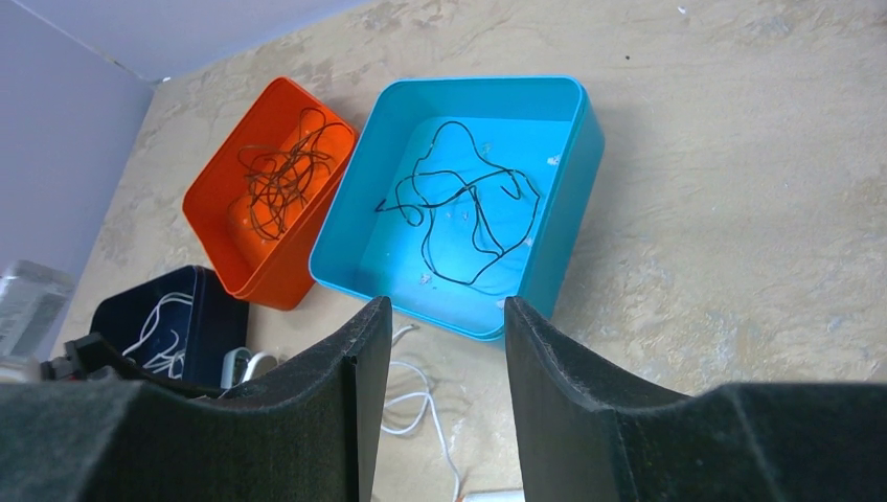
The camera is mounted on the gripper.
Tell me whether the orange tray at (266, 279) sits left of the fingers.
yep
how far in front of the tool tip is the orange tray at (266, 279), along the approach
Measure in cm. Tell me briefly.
15.2 centimeters.
